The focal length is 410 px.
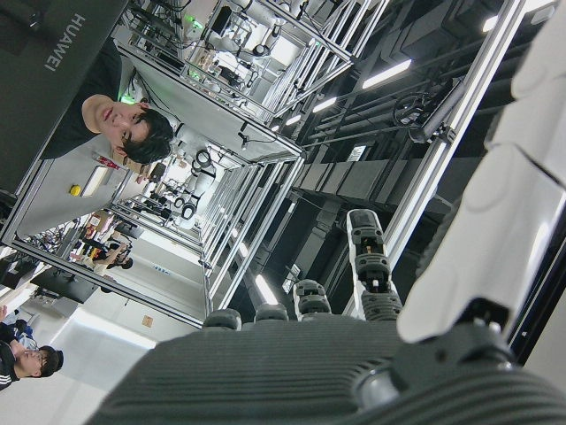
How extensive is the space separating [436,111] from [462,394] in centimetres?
59.3

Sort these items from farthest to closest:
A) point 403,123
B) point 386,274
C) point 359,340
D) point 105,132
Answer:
1. point 105,132
2. point 403,123
3. point 386,274
4. point 359,340

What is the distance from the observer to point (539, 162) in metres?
0.076

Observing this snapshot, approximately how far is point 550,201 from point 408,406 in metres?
0.046

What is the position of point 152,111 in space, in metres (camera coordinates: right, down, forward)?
(-0.436, -0.345, 1.359)

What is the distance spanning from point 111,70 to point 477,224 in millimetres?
1515

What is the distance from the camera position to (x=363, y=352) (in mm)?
87

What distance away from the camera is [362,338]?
0.092 m

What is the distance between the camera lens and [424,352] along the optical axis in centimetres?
7.6

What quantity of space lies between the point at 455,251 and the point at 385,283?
0.118 meters

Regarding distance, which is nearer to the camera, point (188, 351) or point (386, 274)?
point (188, 351)

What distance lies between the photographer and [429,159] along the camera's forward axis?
2.191ft

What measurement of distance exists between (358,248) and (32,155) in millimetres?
686

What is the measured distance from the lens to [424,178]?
663 mm

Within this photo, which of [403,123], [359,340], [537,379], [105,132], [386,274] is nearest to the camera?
[537,379]

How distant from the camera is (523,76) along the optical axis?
0.083 meters

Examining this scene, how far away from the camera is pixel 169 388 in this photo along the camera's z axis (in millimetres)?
78

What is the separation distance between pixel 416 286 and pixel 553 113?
0.042m

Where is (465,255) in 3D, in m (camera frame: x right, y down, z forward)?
(0.034, 0.008, 0.077)

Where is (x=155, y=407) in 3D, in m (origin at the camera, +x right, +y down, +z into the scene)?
(-0.023, 0.035, 0.074)

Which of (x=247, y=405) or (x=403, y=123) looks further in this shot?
(x=403, y=123)

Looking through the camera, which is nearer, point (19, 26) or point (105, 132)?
point (19, 26)

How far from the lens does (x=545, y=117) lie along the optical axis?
0.078m
